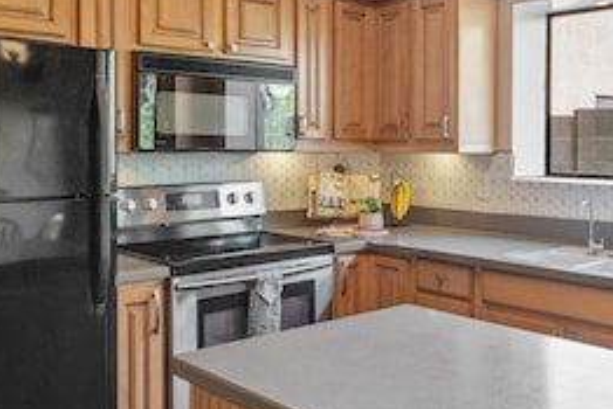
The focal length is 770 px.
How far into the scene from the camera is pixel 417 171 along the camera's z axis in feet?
13.9

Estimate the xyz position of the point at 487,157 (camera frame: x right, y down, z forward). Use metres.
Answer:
(0.94, -0.24, 3.85)

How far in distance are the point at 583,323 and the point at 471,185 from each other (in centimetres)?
136

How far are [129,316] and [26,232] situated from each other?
0.55 m

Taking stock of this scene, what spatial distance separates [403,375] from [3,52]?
1.71 metres

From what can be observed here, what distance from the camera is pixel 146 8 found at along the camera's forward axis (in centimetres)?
325

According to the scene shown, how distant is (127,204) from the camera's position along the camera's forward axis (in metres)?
3.55

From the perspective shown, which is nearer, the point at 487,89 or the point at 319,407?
the point at 319,407

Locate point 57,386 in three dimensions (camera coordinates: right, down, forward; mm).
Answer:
(-782, 591, 2646)

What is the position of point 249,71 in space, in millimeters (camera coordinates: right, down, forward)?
(-235, -598, 3534)

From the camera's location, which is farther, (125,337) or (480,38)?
(480,38)

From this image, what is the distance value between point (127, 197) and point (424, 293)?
1374mm

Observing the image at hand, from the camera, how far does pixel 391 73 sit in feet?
12.9

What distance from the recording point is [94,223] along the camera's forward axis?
2700 millimetres

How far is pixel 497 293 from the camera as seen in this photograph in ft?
9.89

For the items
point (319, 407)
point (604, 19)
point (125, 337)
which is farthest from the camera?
point (604, 19)

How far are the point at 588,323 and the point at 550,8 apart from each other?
171cm

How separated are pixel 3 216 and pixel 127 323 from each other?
2.11ft

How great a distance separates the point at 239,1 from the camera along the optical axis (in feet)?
11.7

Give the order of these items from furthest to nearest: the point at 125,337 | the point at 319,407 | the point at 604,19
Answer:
the point at 604,19, the point at 125,337, the point at 319,407

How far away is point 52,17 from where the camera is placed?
3038mm

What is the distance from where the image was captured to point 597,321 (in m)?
2.64

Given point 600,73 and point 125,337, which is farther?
point 600,73
